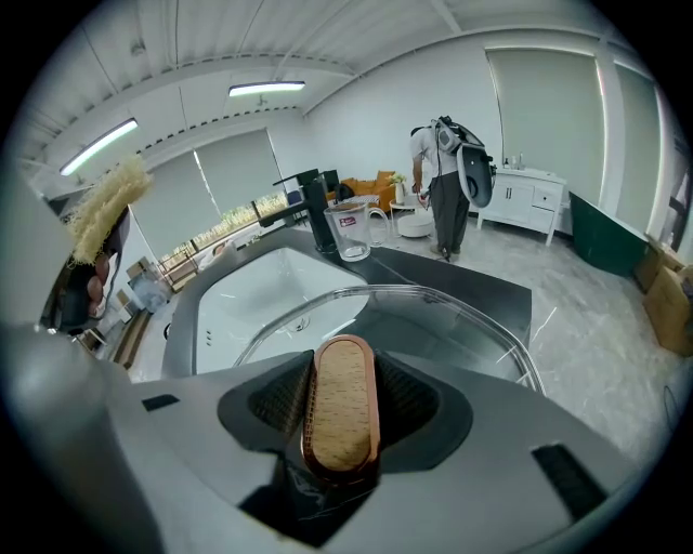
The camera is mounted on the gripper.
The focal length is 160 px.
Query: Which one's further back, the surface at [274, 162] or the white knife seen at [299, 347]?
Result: not in frame
Query: Assess if the surface at [269, 210] is at a larger distance from the camera than the surface at [495, 219]. Write 1 for yes and 0 for no.
Result: 1
